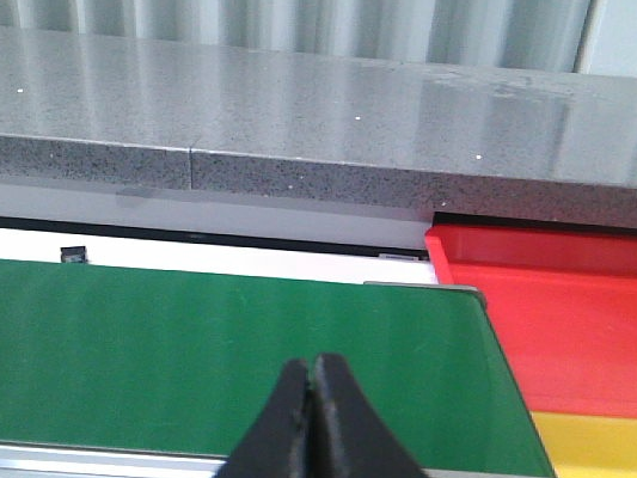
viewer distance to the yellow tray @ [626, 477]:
332 mm
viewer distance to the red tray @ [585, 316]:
488 mm
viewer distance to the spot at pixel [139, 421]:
259 mm
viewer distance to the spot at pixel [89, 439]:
248 mm
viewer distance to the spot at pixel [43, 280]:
354 mm
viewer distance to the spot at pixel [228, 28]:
954 mm
